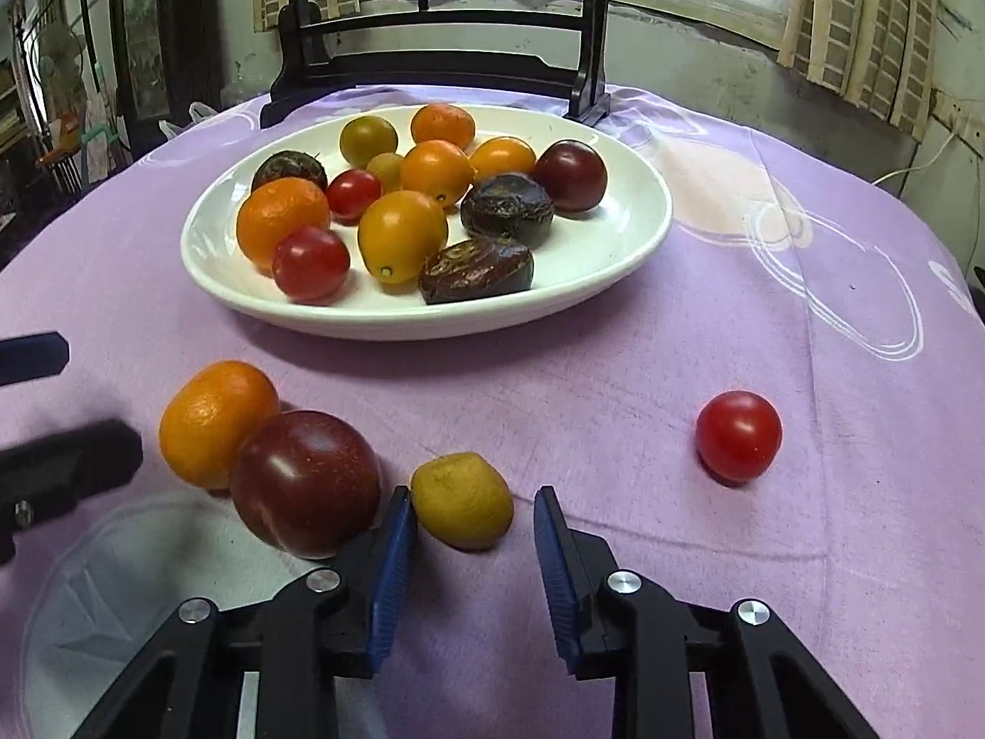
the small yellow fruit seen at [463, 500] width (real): 0.025 metres
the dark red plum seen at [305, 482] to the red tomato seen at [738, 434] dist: 0.124 metres
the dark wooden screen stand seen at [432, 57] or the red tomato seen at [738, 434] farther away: the dark wooden screen stand
